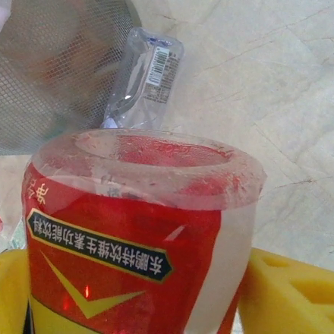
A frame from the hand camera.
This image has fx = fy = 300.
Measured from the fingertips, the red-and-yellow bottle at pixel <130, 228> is 3cm away.
